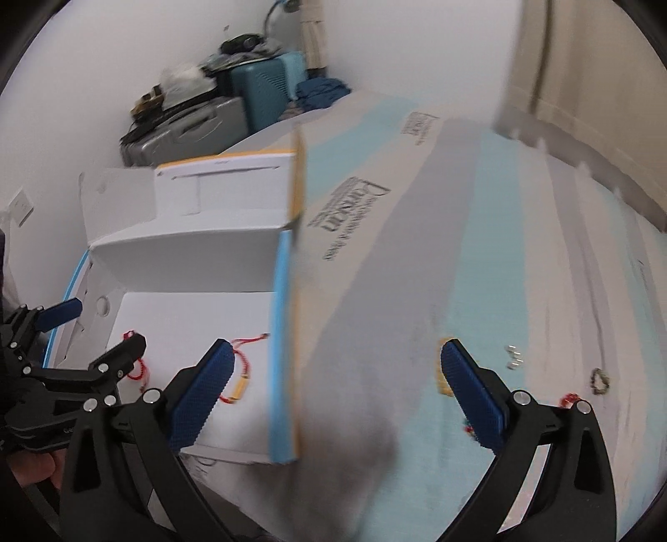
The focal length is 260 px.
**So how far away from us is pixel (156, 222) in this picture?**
Looks like 447 mm.

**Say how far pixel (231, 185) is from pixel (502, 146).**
Looks like 912 mm.

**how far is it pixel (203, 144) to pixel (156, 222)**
They're about 396 mm apart.

